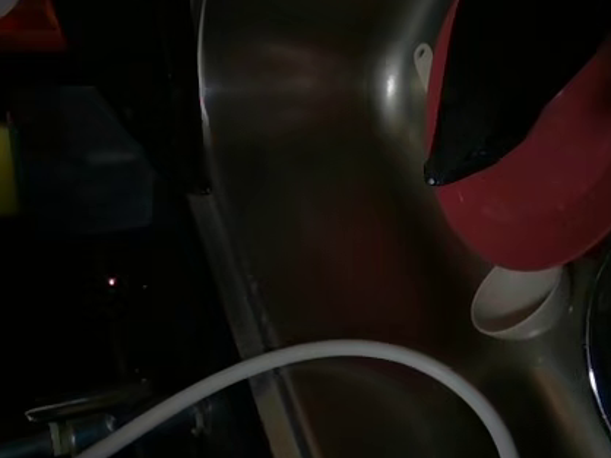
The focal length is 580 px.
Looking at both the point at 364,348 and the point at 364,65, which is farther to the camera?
the point at 364,65

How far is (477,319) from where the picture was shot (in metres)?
0.430

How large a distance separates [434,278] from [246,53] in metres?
0.231

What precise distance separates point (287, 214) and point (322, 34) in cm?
15.1

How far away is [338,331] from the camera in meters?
0.407

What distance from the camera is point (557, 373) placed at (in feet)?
1.320

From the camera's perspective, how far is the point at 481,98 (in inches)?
3.28

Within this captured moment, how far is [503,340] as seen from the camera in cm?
42.5

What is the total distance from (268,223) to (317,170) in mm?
69

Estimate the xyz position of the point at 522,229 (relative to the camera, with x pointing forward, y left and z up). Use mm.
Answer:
(396, -145, 0)

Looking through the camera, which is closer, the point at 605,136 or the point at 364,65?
the point at 605,136

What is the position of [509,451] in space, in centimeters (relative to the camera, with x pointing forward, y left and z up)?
(33.8, -11.9, -13.0)

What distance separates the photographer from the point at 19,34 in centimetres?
46.3

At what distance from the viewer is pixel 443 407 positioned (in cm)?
38.6

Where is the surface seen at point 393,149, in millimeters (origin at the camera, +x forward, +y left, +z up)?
(509, -75, 67)

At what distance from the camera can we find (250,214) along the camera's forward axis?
0.447m

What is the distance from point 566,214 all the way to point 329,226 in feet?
0.553

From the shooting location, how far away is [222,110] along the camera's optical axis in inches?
18.65

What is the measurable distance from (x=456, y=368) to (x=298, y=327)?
116 mm

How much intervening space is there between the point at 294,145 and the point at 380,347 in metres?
0.188
